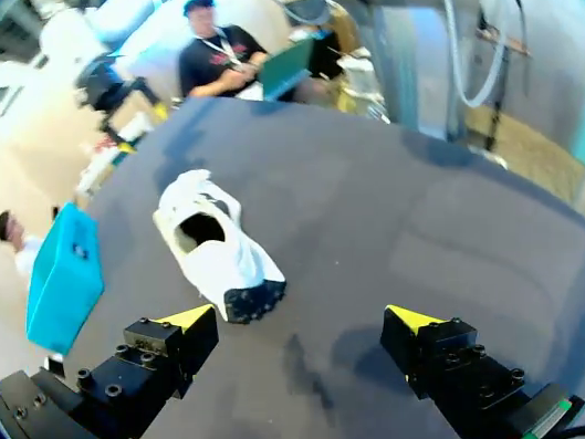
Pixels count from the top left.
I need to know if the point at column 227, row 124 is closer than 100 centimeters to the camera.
Yep
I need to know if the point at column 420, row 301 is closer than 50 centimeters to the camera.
Yep
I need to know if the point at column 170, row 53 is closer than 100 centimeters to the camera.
Nope
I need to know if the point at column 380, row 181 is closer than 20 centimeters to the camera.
Nope
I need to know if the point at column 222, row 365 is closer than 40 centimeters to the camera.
Yep
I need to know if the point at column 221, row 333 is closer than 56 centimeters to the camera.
Yep
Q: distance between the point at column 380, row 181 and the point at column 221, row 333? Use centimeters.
30.0 centimeters
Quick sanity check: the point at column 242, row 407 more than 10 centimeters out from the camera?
Yep
